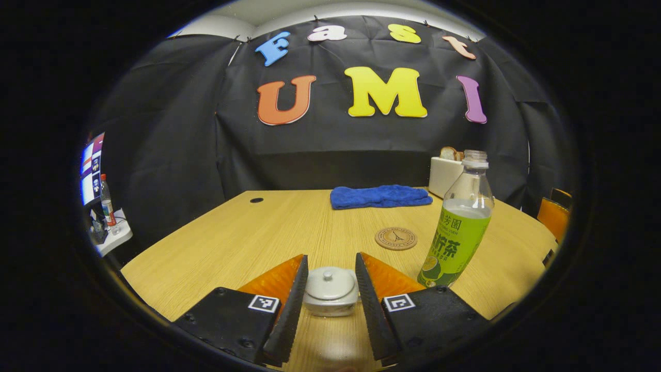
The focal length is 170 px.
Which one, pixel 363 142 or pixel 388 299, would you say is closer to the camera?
pixel 388 299

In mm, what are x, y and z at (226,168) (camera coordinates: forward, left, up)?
(795, 576, 132)

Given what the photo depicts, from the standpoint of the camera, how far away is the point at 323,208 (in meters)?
0.515

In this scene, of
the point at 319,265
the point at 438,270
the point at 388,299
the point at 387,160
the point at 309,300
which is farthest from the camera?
the point at 387,160

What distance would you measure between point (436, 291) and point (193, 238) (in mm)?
467

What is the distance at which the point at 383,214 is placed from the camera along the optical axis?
44.6 centimetres

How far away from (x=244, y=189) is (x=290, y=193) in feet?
1.073

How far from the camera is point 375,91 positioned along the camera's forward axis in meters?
0.586

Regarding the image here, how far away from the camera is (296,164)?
72.1 centimetres

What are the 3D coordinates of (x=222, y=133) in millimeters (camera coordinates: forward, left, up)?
(744, 608, 360)

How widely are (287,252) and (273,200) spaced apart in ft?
1.204

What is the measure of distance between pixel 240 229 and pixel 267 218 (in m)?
0.095

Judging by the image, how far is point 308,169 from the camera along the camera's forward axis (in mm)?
719

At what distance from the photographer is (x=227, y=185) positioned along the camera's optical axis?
0.822 metres

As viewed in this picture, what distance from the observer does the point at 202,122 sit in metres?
0.640

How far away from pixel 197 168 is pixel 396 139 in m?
0.983

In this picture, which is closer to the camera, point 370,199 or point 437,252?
point 437,252

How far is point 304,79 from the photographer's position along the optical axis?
2.124 feet

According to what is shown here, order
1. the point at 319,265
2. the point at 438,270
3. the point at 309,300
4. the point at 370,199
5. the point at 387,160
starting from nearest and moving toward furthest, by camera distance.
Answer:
1. the point at 309,300
2. the point at 438,270
3. the point at 319,265
4. the point at 370,199
5. the point at 387,160

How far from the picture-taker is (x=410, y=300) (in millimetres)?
58

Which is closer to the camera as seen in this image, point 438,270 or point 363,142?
point 438,270

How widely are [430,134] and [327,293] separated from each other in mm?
732

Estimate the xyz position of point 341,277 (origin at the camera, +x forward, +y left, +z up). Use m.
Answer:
(0.126, -0.010, -0.088)
